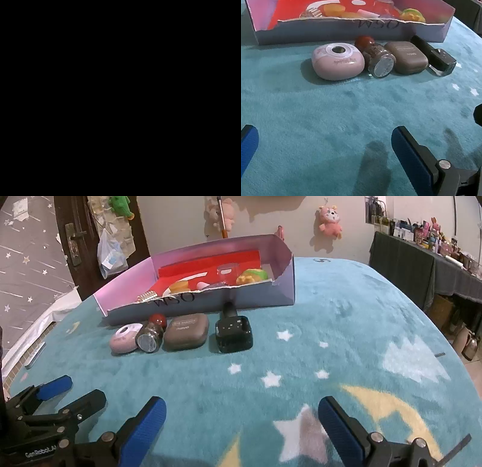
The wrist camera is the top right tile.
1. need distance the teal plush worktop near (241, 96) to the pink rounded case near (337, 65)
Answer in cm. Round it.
They're about 9 cm apart.
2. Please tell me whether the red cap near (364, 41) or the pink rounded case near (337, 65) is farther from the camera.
I think the red cap.
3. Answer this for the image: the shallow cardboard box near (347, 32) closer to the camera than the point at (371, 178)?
no
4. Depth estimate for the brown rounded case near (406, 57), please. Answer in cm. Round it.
About 19 cm.
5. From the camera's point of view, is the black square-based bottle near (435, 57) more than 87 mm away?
yes
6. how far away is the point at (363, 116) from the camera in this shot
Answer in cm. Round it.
Its depth is about 14 cm.
